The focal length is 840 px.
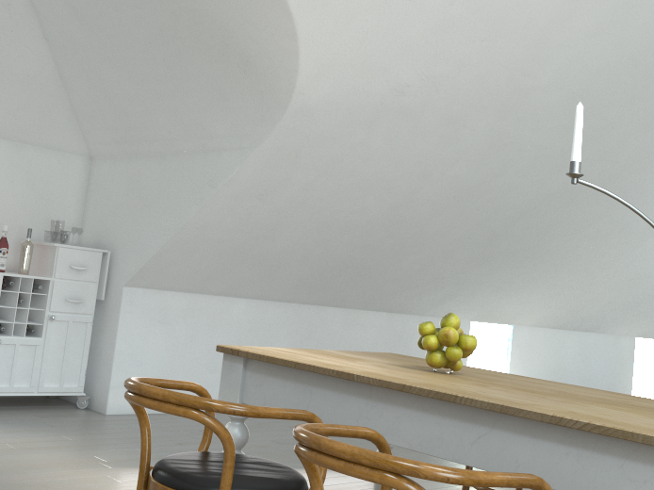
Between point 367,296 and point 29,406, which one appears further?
point 367,296

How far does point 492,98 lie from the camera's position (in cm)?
557

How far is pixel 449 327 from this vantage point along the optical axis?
2960mm

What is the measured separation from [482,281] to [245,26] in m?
4.53

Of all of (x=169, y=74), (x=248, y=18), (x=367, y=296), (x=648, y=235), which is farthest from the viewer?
(x=648, y=235)

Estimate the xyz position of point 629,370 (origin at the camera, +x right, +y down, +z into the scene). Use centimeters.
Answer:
(417, 173, 1191)

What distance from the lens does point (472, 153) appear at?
240 inches

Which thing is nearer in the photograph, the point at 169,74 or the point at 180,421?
the point at 169,74

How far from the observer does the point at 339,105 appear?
5.04 metres

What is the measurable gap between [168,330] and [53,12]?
245 centimetres

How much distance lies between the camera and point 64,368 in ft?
19.3

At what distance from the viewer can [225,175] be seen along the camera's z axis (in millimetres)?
5313

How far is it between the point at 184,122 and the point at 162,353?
1.82 metres

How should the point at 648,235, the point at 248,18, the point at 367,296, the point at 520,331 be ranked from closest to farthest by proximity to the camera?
the point at 248,18 → the point at 367,296 → the point at 648,235 → the point at 520,331

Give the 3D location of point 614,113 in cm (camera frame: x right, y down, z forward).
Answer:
(216, -99, 634)

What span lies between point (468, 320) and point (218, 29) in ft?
17.6

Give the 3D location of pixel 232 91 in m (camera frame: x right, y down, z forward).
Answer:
(-0.58, -0.94, 5.04)

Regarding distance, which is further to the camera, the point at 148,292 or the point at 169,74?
the point at 148,292

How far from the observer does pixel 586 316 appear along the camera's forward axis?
10413mm

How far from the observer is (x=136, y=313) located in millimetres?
6057

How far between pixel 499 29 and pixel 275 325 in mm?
3222

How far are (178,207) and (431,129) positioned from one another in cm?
179

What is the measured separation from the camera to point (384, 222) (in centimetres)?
653
